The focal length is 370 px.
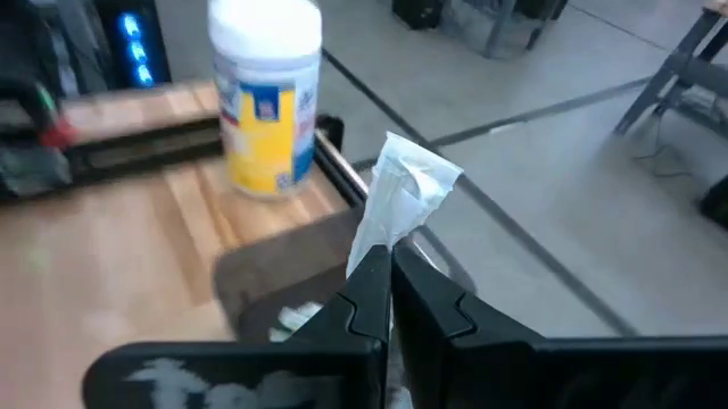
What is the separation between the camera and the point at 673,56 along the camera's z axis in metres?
2.128

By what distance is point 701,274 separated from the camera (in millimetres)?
1694

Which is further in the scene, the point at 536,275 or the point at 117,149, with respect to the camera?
the point at 536,275

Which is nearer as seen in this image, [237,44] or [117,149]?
[237,44]

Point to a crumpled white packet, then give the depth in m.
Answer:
(400, 205), 0.107 m

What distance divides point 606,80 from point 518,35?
819 mm

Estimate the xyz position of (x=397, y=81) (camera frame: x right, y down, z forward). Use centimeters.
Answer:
(23.8, -84.3, 253.3)

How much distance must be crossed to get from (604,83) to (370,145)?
228.7 centimetres

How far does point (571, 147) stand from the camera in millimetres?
2273

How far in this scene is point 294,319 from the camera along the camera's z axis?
35.3 centimetres

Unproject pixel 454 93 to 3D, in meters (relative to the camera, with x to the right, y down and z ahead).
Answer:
(0.626, -0.757, 2.529)

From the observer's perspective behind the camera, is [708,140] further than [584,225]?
Yes

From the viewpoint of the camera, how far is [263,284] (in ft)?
1.197

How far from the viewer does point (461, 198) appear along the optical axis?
1801 mm

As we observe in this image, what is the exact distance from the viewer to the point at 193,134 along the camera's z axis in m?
0.514

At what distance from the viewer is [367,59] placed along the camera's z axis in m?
2.709

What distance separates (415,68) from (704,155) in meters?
2.006

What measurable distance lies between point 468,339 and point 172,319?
359 millimetres
